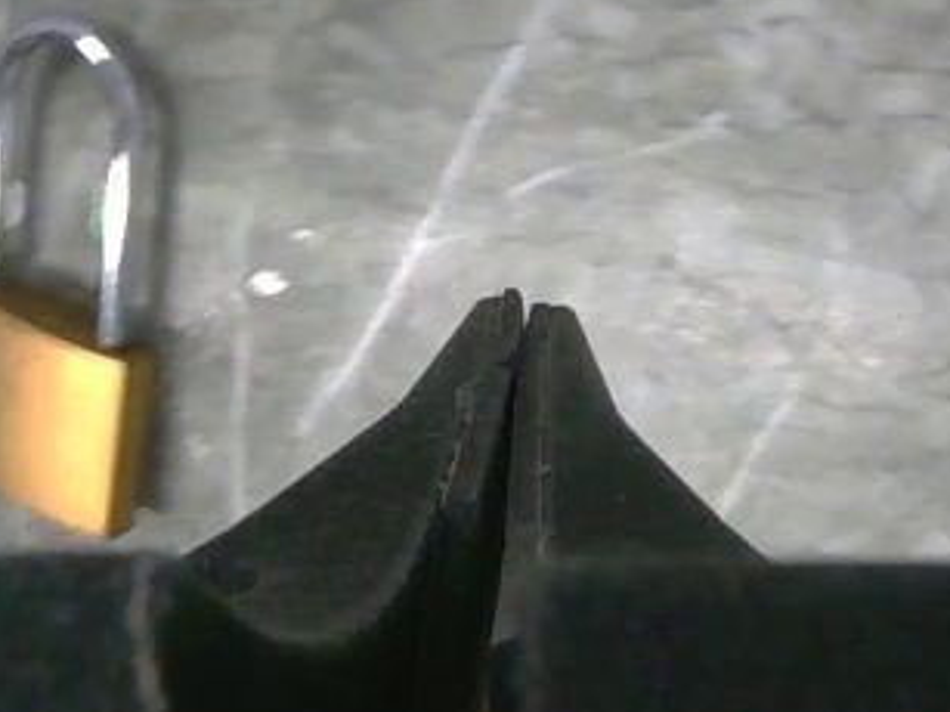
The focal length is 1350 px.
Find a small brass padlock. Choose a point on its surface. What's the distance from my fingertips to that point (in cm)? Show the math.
Where the fingertips would meet: at (522, 327), depth: about 14.9 cm
Small brass padlock: at (54, 366), depth: about 29.5 cm
Ahead = object depth - fingertip depth = 29.5 - 14.9 = 14.6 cm
Right of the fingertips: about -10.9 cm
Down from the fingertips: about 2.7 cm
Total distance = sqrt(ahead^2 + right^2 + down^2) = sqrt(14.6^2 + (-10.9)^2 + 2.7^2) = 18.4 cm
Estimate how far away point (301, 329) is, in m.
0.28
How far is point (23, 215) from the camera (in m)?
0.32
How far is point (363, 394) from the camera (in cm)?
27.6
